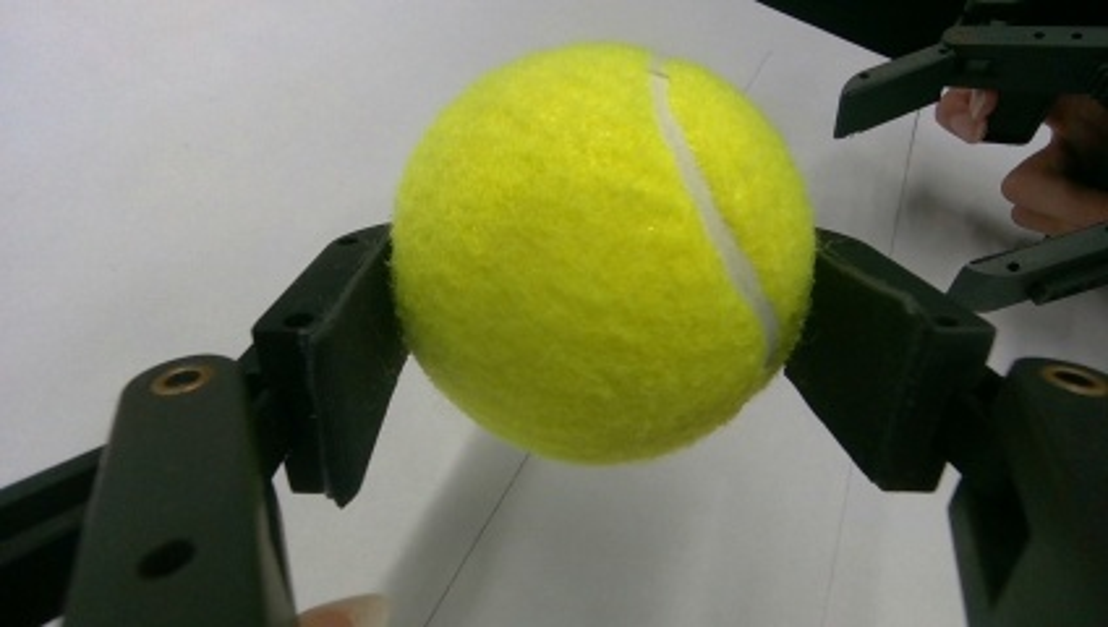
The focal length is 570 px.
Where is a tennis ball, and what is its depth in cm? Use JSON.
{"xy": [604, 236], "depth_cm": 6.8}
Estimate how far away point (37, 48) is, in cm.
21.3
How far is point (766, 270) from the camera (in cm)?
7.2
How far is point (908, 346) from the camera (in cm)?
7.4
